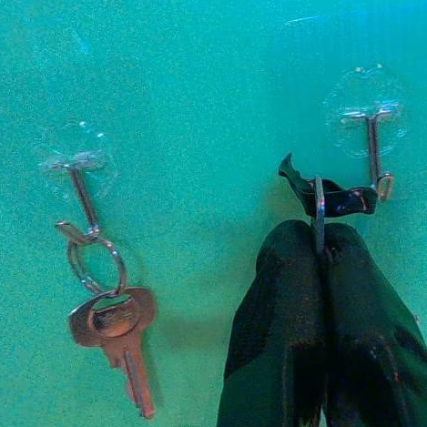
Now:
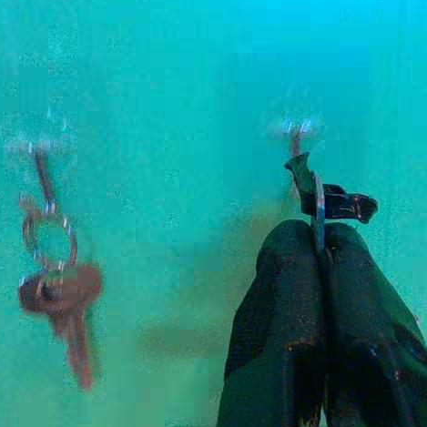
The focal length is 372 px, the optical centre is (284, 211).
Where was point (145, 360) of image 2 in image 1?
[208, 386]
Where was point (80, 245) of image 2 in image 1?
[128, 266]
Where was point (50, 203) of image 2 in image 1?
[93, 223]
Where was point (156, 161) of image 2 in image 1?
[203, 167]
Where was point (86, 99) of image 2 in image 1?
[120, 102]
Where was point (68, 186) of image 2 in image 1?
[110, 202]
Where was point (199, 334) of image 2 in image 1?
hidden
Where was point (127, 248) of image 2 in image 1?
[180, 266]
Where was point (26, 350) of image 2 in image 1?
[86, 377]
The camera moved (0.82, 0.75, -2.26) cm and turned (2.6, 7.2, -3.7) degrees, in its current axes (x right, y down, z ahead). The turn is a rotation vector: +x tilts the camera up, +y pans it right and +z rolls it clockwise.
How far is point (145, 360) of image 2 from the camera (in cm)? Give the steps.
In image 1: (208, 386)
Lens distortion: small
Corrected for the turn = (208, 386) rotated by (-2.6, -7.2, 3.7) degrees = (143, 407)
Disparity in y = 407 − 360 = 47 px
Pixels from centre = 407 − 211 = 196 px
Depth = (focal length × move down − pixels from centre × move ahead) ÷ disparity = (372 × 0.75 − 196 × (-2.26)) ÷ 47 = (279 − (-442.96)) ÷ 47 = 721.96 ÷ 47 = 15.4 cm
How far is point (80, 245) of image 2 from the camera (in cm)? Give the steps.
In image 1: (128, 266)
Lens distortion: small
Corrected for the turn = (128, 266) rotated by (-2.6, -7.2, 3.7) degrees = (64, 275)
Disparity in y = 275 − 245 = 30 px
Pixels from centre = 275 − 211 = 64 px
Depth = (focal length × move down − pixels from centre × move ahead) ÷ disparity = (372 × 0.75 − 64 × (-2.26)) ÷ 30 = (279 − (-144.64)) ÷ 30 = 423.64 ÷ 30 = 14.1 cm
